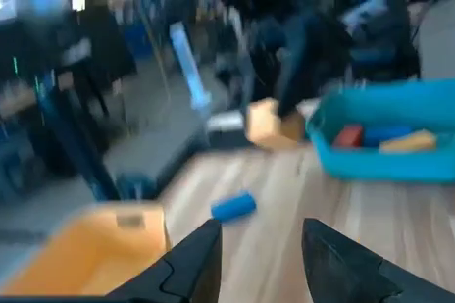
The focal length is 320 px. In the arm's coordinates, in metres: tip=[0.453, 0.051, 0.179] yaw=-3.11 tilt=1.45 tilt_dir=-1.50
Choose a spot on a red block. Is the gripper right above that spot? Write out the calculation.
Red block: pixel (348, 138)
Spot straight below the gripper: below the picture
Error right in the picture ≈ 0.116 m
Error up in the picture ≈ 0.350 m
Picture right, in the arm's axes = (cos(yaw), sin(yaw)) = (cos(-3.11), sin(-3.11)) = (-1.000, -0.032)
Picture up, in the arm's axes = (-sin(yaw), cos(yaw)) = (0.032, -1.000)
Move = error right × picture right + error up × picture up = 0.116 × (-1.000, -0.032) + 0.350 × (0.032, -1.000) = (-0.105, -0.354) m
Target = tip + move = (0.453, 0.051) + (-0.105, -0.354) = (0.348, -0.303) m
Length of the move = √((-0.105)² + (-0.354)²) = 0.369 m
Lined up (within 0.02 m)? 0.369 ≥ 0.02, so no
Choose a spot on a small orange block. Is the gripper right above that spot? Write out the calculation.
Small orange block: pixel (418, 141)
Spot straight below the gripper: below the picture
Error right in the picture ≈ 0.187 m
Error up in the picture ≈ 0.293 m
Picture right, in the arm's axes = (cos(yaw), sin(yaw)) = (cos(-3.11), sin(-3.11)) = (-1.000, -0.032)
Picture up, in the arm's axes = (-sin(yaw), cos(yaw)) = (0.032, -1.000)
Move = error right × picture right + error up × picture up = 0.187 × (-1.000, -0.032) + 0.293 × (0.032, -1.000) = (-0.178, -0.299) m
Target = tip + move = (0.453, 0.051) + (-0.178, -0.299) = (0.275, -0.248) m
Length of the move = √((-0.178)² + (-0.299)²) = 0.348 m
Lined up (within 0.02 m)? 0.348 ≥ 0.02, so no
